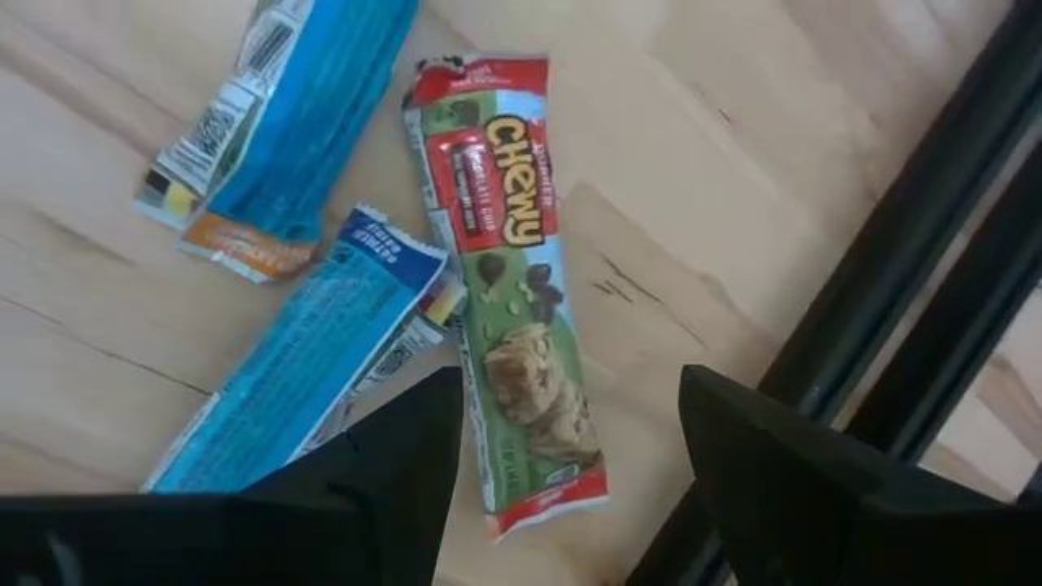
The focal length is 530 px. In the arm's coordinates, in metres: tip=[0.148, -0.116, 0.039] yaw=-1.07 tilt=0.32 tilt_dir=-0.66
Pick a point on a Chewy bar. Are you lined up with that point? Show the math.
Chewy bar: at (520, 279)
Where the gripper would land: (514, 328)
Offset right in the picture ≈ 0.002 m
Offset up in the picture ≈ 0.014 m
Picture right, in the arm's axes = (cos(yaw), sin(yaw)) = (cos(-1.07), sin(-1.07)) = (0.480, -0.877)
Picture up, in the arm's axes = (-sin(yaw), cos(yaw)) = (0.877, 0.480)
Move = offset right × picture right + offset up × picture up = 0.002 × (0.480, -0.877) + 0.014 × (0.877, 0.480) = (0.013, 0.005) m
Target = tip + move = (0.148, -0.116) + (0.013, 0.005) = (0.161, -0.111) m
Distance to move = √(0.013² + 0.005²) = 0.014 m
Lined up (within 0.02 m)? 0.014 < 0.02, so yes
